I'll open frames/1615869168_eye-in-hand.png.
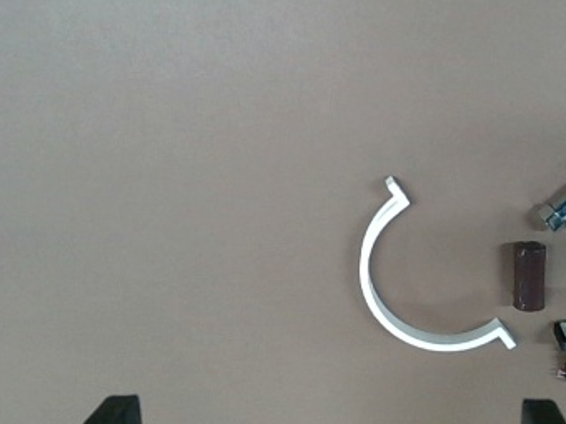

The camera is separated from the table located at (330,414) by 66 cm.
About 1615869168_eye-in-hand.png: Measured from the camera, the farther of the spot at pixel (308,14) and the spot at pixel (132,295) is the spot at pixel (132,295).
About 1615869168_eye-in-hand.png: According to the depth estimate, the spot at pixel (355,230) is 61 cm from the camera.
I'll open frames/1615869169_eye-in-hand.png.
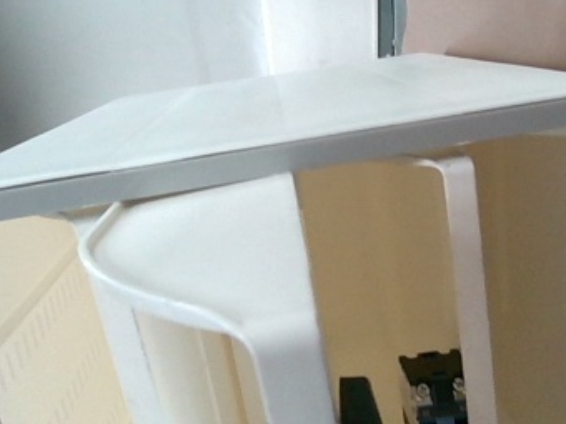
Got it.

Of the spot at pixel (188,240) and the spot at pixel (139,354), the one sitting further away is the spot at pixel (139,354).
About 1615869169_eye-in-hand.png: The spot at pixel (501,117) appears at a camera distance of 23 cm.
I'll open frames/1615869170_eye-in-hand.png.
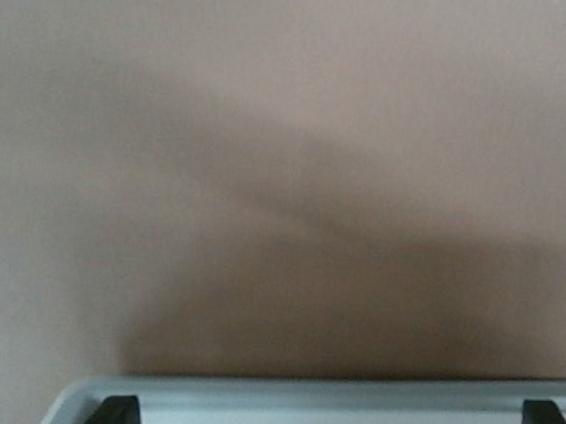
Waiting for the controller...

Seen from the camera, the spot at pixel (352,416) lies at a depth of 29 cm.
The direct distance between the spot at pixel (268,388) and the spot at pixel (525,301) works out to 12 cm.
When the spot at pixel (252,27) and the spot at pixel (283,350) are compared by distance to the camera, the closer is the spot at pixel (252,27).
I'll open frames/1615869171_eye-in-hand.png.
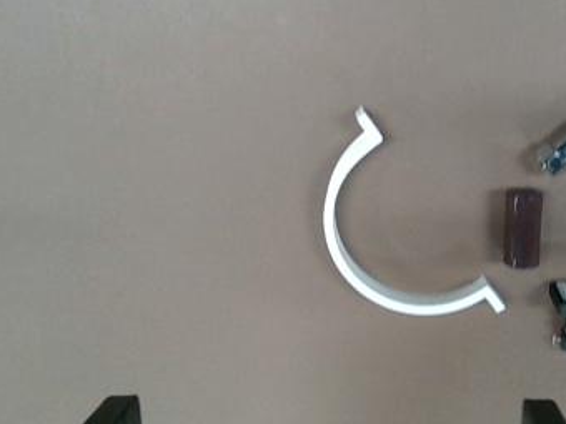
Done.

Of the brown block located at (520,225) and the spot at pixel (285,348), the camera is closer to the brown block located at (520,225).
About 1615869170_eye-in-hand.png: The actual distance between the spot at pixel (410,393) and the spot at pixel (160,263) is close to 13 cm.
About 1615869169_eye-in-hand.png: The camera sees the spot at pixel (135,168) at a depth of 23 cm.
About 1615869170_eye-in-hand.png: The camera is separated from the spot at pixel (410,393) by 29 cm.
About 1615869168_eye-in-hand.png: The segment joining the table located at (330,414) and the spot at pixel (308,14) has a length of 39 cm.
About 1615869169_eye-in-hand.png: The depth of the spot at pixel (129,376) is 24 cm.
